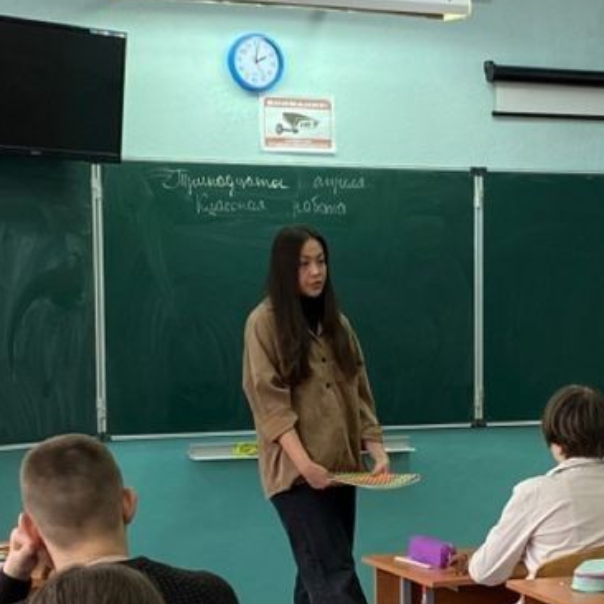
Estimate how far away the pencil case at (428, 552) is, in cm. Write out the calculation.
Edges: (407, 545), (452, 560)
Physical size ≈ 14.6 cm
Apparent size = √((452 - 407)² + (560 - 545)²) = 47 px
Focal length ≈ 1660 px
Distance = focal length · physical size / apparent size = 1660 · 14.6 / 47 = 515.7 cm
